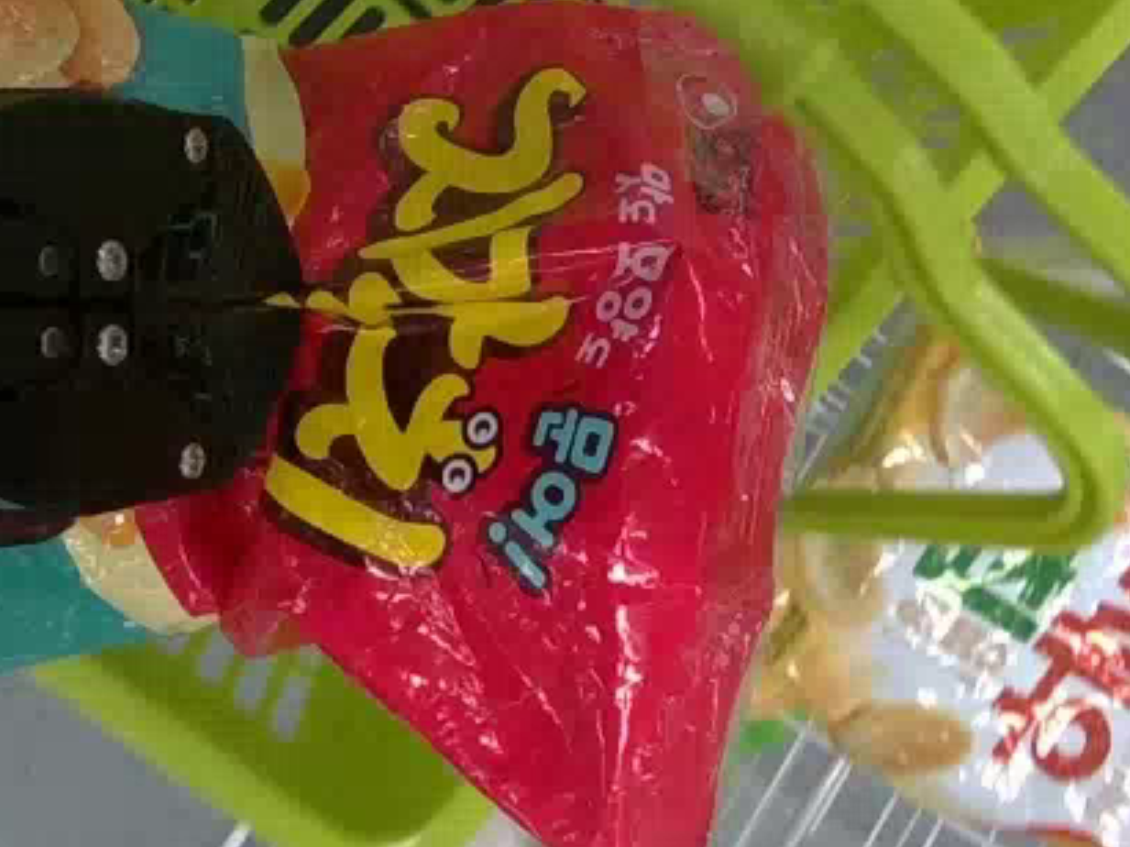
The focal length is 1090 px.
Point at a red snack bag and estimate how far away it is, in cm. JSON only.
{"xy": [680, 237], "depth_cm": 17.9}
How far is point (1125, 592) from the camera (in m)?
0.363
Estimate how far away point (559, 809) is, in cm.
16.5
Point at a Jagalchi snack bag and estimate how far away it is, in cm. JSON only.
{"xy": [573, 276], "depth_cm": 18.0}
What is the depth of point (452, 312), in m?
0.184
